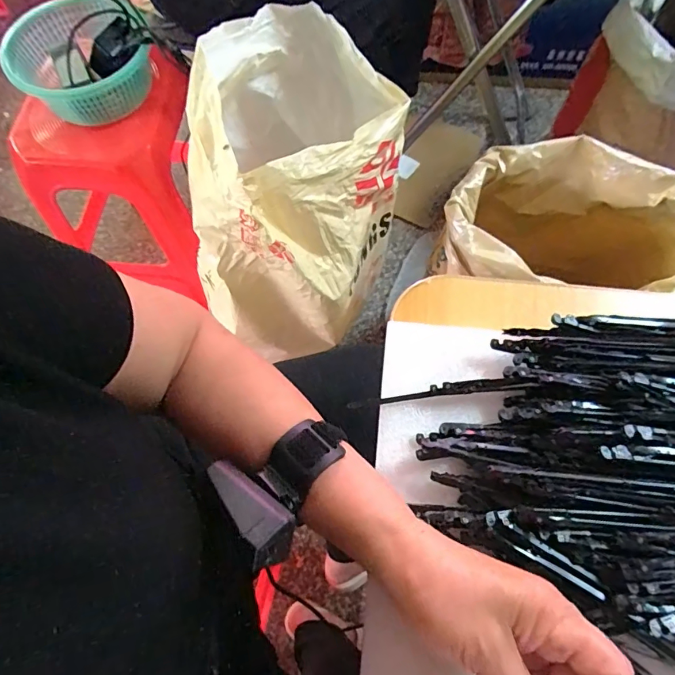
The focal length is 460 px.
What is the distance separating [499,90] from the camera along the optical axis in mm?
1401

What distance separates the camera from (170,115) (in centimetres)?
84.2

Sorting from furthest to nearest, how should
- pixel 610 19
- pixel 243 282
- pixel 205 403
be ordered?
pixel 610 19 → pixel 243 282 → pixel 205 403

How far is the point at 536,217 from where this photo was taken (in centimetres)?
80.8

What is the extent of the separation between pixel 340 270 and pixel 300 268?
4.01 inches

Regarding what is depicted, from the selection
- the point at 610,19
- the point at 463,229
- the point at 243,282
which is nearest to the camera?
the point at 463,229

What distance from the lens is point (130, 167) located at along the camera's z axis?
0.85 m

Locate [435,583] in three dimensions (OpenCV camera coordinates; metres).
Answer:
(0.051, 0.128, 0.230)

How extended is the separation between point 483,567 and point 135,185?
0.88m

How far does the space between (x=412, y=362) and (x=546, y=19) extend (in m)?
1.39

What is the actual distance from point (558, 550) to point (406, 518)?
0.305 ft

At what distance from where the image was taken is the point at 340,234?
0.68 metres

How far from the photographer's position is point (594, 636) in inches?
8.19

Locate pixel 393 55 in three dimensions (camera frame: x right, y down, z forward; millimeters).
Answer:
(118, -592, 1010)

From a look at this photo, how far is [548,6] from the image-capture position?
50.06 inches

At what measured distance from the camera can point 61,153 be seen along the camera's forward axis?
2.773 feet

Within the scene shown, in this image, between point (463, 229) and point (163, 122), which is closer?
point (463, 229)

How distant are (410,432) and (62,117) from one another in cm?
86.6

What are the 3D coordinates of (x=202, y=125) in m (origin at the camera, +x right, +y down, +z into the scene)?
(-0.166, -0.257, 0.580)

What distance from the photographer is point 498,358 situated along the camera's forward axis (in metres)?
0.34

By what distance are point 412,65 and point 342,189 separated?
60.5cm
